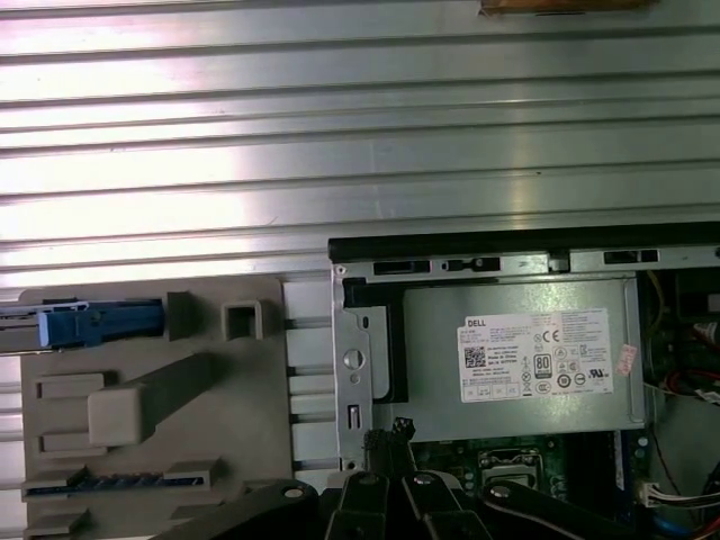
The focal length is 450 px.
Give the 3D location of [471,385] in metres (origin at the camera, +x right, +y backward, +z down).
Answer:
(0.055, -0.220, 0.055)

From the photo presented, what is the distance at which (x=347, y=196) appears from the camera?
14.90 inches

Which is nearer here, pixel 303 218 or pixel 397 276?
pixel 397 276

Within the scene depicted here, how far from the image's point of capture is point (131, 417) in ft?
0.75

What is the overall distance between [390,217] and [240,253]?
0.13 metres

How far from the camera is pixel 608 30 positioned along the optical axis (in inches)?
15.24

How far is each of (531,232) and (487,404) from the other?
8.7 cm

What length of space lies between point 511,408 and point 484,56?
0.31 metres

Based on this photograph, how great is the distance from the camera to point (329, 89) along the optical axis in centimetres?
38.0

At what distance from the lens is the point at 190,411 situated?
365 mm

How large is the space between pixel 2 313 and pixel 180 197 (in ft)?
0.59

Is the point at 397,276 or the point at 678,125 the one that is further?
the point at 678,125

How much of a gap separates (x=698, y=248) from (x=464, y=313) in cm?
11.8

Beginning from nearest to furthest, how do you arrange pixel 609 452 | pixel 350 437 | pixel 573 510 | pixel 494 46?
pixel 573 510
pixel 350 437
pixel 609 452
pixel 494 46

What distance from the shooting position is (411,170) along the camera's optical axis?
0.38 meters

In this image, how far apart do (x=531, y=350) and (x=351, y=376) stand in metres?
0.09

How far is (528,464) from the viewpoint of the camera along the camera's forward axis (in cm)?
35.5

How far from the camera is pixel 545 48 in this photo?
0.39 metres

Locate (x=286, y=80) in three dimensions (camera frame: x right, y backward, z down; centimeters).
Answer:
(-6.3, -37.9, -16.6)

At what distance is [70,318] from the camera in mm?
221

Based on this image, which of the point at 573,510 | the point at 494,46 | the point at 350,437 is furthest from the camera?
the point at 494,46

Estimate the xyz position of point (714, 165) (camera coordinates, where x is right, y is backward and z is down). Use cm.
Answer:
(31.2, -38.6, -9.6)

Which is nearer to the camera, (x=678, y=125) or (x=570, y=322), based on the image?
(x=570, y=322)
